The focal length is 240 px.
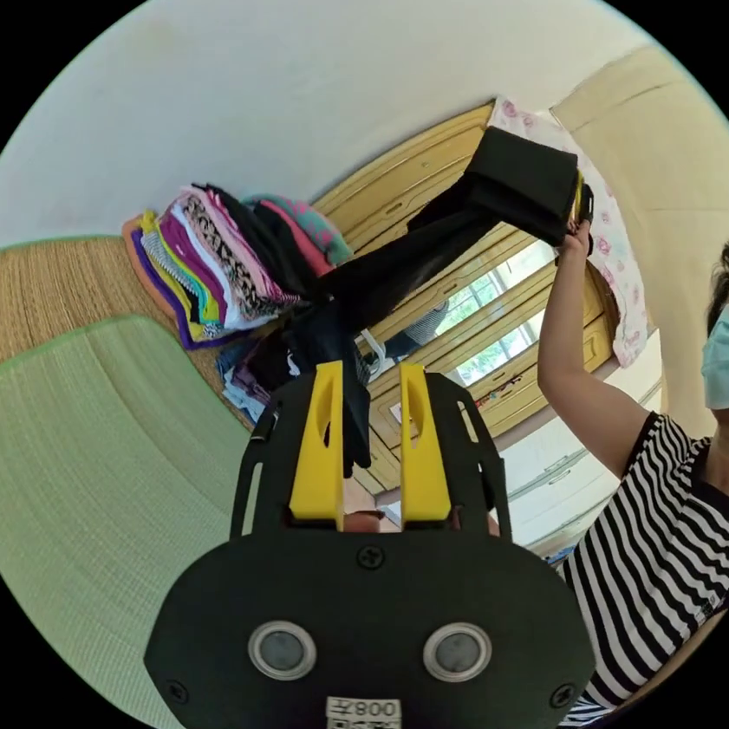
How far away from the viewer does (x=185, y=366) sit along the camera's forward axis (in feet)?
1.948

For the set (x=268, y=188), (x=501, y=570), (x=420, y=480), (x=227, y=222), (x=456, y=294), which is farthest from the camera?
(x=456, y=294)

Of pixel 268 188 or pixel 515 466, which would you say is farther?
pixel 515 466

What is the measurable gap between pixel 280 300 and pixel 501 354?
1.450 m

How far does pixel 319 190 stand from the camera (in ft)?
4.032

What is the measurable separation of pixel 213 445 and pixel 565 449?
254.0 centimetres

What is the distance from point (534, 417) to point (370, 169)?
2108 mm

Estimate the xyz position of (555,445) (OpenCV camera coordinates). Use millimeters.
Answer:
(1666, 696, 1653)

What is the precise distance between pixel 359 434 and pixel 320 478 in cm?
71.0

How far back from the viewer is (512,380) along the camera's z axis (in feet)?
5.106

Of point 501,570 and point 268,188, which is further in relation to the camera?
point 268,188

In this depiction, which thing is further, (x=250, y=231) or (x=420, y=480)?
(x=250, y=231)

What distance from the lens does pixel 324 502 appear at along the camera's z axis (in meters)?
0.063

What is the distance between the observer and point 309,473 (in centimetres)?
7.1

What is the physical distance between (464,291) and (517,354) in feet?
1.936

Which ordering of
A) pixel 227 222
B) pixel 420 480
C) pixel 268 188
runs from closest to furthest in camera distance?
pixel 420 480, pixel 227 222, pixel 268 188

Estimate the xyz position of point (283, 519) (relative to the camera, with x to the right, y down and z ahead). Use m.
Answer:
(-0.023, 0.043, 0.058)

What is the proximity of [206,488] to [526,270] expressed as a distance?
1.832m

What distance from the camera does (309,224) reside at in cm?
92.9

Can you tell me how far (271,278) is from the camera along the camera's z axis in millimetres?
617

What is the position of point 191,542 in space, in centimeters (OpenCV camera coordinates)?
(-37.2, 36.9, 34.9)

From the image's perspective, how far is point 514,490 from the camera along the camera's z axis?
190.0cm

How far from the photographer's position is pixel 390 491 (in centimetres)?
205.7
